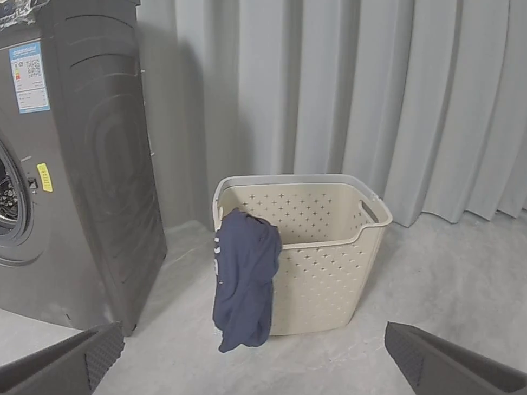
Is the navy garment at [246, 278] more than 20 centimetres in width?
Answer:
no
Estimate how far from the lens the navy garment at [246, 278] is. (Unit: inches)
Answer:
roughly 19.1 inches
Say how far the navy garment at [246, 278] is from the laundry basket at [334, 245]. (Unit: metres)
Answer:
roughly 0.195 metres
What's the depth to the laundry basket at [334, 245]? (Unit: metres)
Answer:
roughly 0.550 metres
